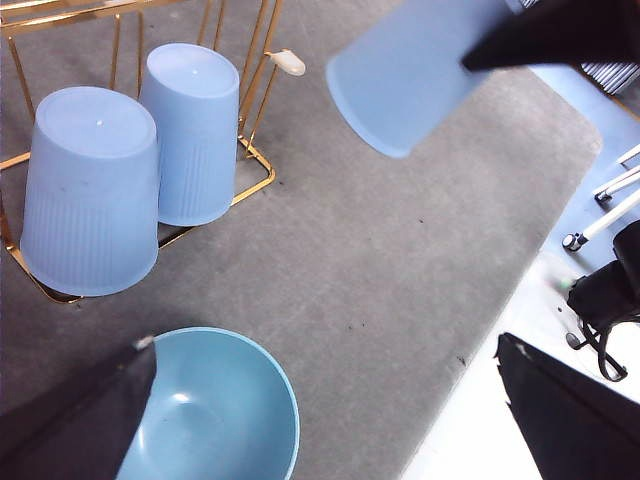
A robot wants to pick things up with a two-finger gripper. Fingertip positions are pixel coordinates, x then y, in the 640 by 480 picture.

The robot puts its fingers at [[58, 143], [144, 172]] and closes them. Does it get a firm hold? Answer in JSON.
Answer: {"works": false, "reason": "too_narrow"}

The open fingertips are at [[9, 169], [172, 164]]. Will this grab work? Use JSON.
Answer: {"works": true}

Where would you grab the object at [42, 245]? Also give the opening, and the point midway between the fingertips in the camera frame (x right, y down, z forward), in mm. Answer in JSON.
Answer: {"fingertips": [[6, 172], [178, 181]], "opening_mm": 85, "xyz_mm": [-126, -35, 252]}

